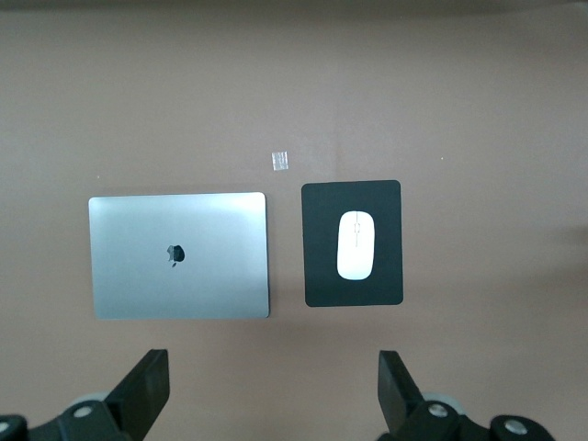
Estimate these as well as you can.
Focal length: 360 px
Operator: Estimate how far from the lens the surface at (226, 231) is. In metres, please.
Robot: Approximately 0.591 m.
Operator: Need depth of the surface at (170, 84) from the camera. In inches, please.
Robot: It's 23.4 in away.
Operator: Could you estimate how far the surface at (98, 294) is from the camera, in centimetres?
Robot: About 61.1 cm.
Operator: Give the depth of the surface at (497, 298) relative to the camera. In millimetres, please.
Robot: Looks like 586 mm.
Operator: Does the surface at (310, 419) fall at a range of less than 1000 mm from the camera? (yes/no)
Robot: yes
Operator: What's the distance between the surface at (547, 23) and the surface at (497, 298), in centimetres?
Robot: Best guess: 44.5 cm.
